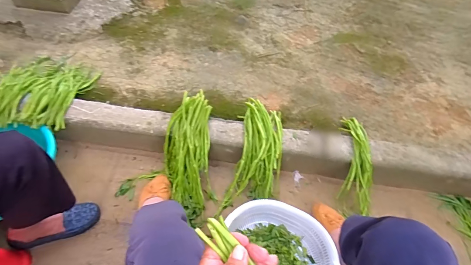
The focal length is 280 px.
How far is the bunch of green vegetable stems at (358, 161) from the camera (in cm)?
89.7
